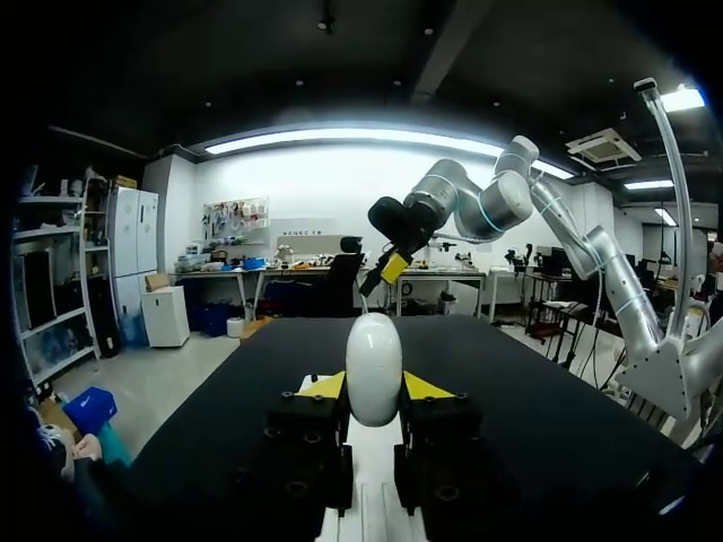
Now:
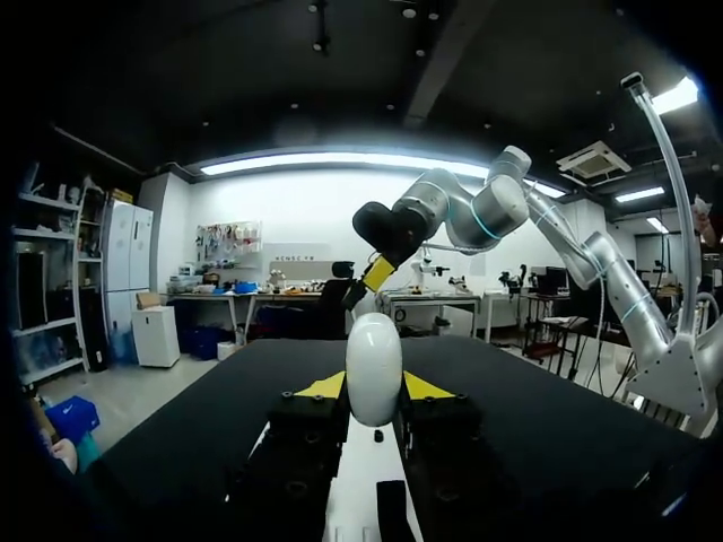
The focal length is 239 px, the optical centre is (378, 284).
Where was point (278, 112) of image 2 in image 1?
[283, 89]
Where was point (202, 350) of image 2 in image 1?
[212, 327]
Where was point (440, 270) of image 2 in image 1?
[446, 246]
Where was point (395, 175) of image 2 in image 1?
[404, 150]
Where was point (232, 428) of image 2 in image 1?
[263, 406]
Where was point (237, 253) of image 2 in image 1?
[245, 229]
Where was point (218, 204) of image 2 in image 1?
[224, 182]
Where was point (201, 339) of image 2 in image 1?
[211, 317]
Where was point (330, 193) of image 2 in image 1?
[337, 168]
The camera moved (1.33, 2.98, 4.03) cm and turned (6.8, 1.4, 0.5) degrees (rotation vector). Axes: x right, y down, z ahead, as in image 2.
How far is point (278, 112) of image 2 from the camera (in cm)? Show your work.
Match in image 1: (283, 89)
Lens distortion: too large to triangulate
Estimated depth ≈ 235.1 cm
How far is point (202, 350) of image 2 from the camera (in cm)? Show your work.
Match in image 1: (212, 327)
Lens distortion: too large to triangulate
Estimated depth ≈ 211.4 cm
